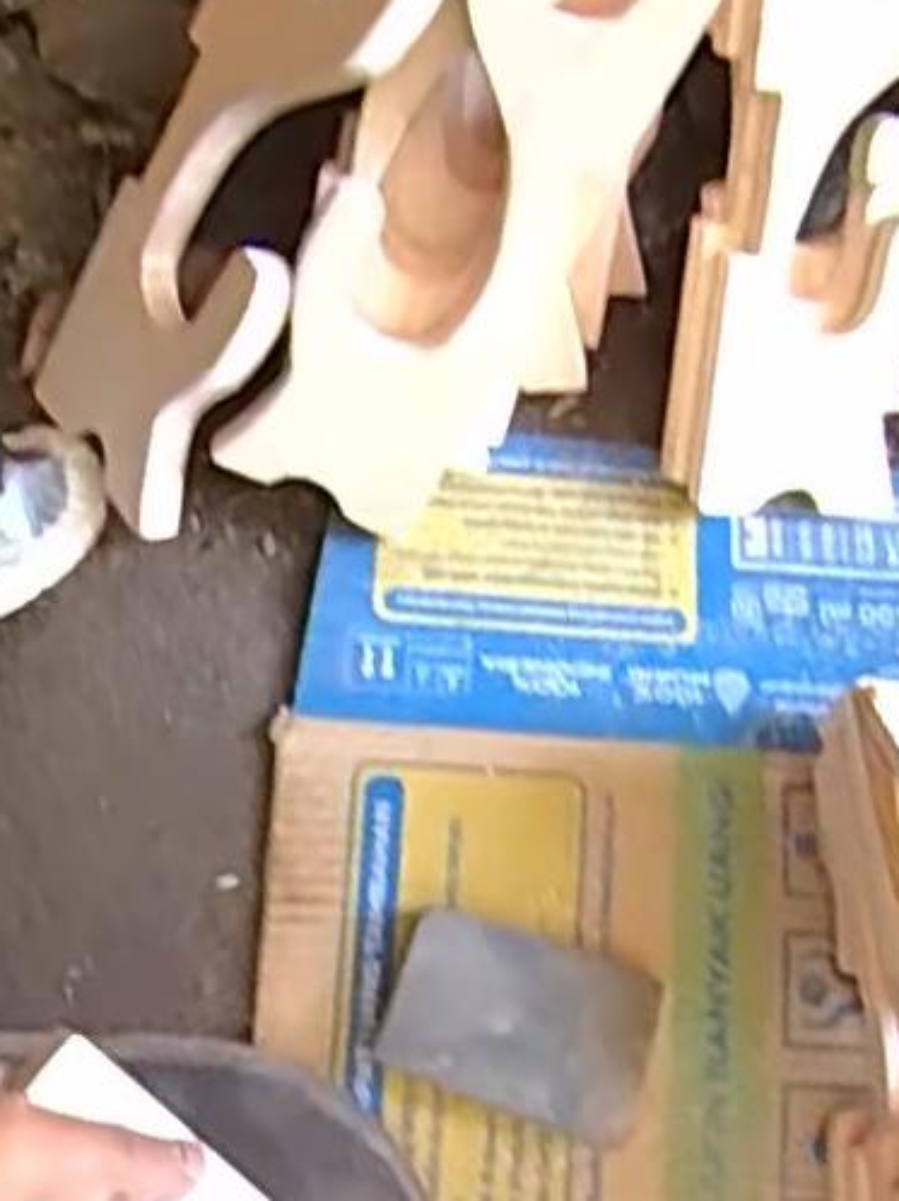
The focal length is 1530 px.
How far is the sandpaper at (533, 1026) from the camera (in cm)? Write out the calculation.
Endpoints: (393, 981), (648, 1066)
Physical size ≈ 8.4 cm
Size in the image = √((648 − 393)² + (1066 − 981)²) = 269 px
Distance from the camera = focal length × physical size ÷ size in the image = 1530 × 8.4 ÷ 269 = 47.8 cm
